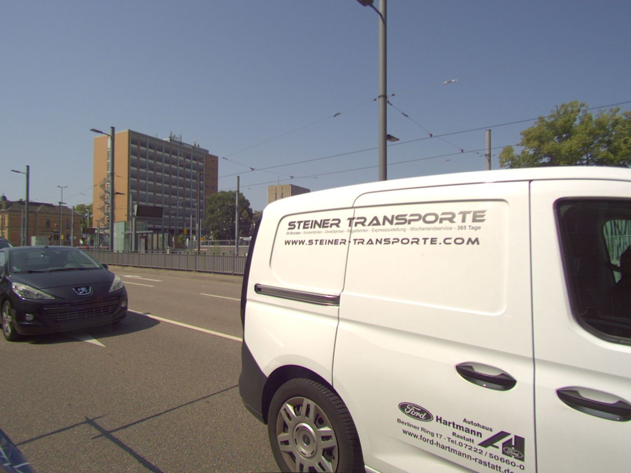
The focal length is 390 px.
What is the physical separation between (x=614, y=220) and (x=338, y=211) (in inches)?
50.2

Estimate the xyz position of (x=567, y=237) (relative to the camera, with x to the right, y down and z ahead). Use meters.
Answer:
(0.95, 0.00, 1.51)

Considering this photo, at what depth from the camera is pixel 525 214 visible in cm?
163

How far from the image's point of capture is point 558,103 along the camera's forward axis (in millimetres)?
1623

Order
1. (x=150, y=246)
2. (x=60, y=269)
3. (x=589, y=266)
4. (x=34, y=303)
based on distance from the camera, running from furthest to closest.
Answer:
(x=150, y=246) → (x=60, y=269) → (x=34, y=303) → (x=589, y=266)

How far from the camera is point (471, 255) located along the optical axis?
5.41 feet

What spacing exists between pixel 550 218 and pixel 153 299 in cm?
1022

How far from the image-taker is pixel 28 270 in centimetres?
715

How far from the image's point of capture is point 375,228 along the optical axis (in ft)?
6.79

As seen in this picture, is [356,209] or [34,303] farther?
[34,303]

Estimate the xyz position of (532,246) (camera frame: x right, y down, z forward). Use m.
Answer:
(0.84, 0.04, 1.56)

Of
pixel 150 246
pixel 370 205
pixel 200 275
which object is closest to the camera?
pixel 370 205

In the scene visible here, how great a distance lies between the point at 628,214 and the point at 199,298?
410 inches

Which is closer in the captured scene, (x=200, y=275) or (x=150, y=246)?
(x=200, y=275)

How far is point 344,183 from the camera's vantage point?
2440 millimetres

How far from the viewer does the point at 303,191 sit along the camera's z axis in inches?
99.7

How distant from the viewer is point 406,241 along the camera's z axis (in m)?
1.89

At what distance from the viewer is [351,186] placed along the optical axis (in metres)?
2.30

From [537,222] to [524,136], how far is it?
0.37 meters

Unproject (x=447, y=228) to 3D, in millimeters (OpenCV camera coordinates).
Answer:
(588, -36, 1786)

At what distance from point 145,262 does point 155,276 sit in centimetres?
247

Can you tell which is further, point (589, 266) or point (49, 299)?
point (49, 299)

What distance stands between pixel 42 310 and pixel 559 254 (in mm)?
6200
